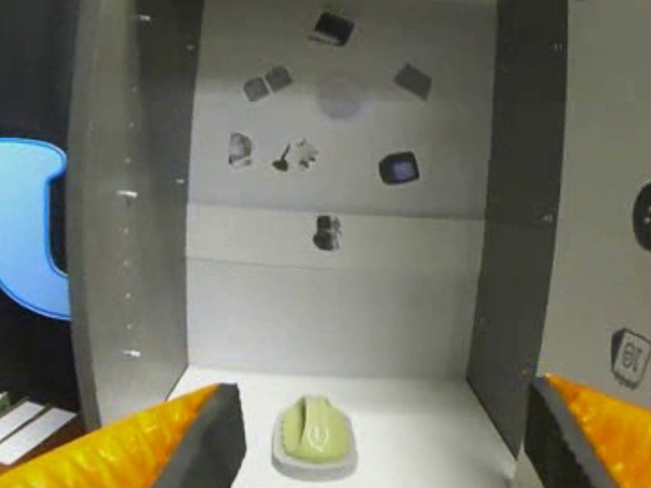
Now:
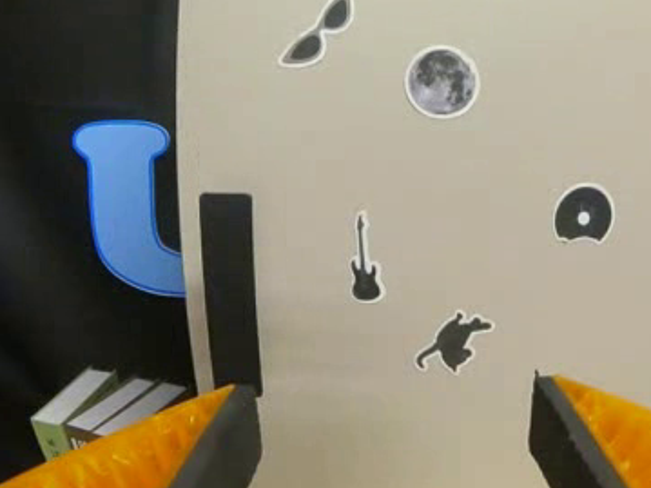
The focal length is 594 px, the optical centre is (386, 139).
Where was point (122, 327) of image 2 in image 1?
[11, 348]
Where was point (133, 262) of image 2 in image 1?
[24, 282]
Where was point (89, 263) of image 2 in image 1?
out of view
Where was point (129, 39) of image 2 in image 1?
[33, 54]
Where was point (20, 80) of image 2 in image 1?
out of view
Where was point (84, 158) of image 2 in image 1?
out of view
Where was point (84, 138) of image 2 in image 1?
out of view
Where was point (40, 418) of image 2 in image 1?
out of view
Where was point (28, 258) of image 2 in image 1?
out of view
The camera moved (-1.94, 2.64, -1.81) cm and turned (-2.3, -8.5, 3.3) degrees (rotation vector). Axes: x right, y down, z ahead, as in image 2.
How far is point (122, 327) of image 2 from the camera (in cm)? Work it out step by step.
Match in image 1: (11, 348)
Lens distortion: too large to triangulate
Depth by eye ~ 82.1 cm
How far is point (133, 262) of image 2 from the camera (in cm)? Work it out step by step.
Match in image 1: (24, 282)
Lens distortion: too large to triangulate
Depth by eye ~ 82.1 cm
